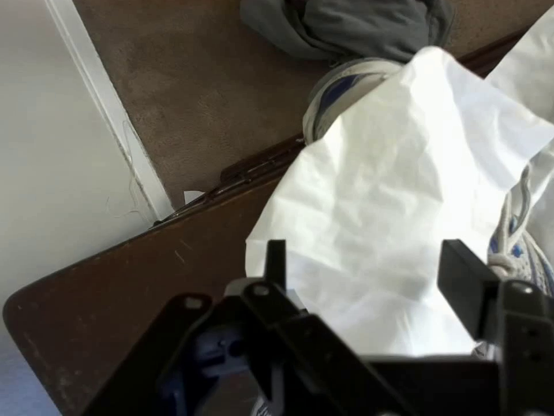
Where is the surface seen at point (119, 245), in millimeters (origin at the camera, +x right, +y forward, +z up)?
(-134, 363, -32)

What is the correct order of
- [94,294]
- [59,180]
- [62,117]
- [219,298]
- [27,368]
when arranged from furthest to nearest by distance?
[62,117]
[59,180]
[27,368]
[94,294]
[219,298]

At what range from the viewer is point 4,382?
0.635 m

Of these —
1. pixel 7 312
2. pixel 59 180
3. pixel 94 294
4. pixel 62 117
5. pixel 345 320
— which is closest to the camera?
pixel 345 320

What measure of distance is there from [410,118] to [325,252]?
0.066 metres

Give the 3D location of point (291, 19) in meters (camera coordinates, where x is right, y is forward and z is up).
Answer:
(0.033, 0.948, 0.420)

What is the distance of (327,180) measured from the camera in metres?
0.179

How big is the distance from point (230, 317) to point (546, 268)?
0.735 feet

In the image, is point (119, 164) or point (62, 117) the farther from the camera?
point (119, 164)

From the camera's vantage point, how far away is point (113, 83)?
117.0cm

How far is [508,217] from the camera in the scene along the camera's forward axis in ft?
0.686

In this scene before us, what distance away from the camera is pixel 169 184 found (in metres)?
1.218

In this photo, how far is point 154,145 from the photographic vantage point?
3.925ft

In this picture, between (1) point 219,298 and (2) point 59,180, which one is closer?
(1) point 219,298

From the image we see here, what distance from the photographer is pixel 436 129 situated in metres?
0.176

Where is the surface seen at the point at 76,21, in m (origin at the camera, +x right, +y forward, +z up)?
(-0.527, 1.134, 0.490)

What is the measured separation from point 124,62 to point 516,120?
3.771ft

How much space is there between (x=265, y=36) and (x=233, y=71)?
0.147 meters

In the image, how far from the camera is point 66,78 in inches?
41.28

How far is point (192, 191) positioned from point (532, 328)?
45.42 inches

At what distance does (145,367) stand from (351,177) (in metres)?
0.116

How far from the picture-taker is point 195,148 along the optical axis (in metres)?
1.171

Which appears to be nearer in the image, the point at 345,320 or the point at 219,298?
the point at 345,320
